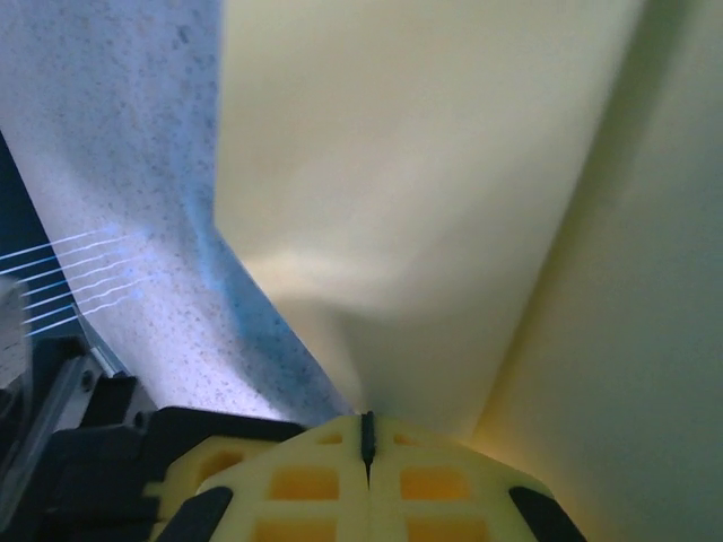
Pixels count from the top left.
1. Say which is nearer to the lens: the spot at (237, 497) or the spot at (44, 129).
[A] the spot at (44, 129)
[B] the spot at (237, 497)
B
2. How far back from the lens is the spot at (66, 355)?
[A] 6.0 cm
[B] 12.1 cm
B
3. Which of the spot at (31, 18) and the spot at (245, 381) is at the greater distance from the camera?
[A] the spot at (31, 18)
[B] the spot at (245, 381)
A
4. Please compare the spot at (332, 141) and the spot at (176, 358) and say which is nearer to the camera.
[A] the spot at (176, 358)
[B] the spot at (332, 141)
B
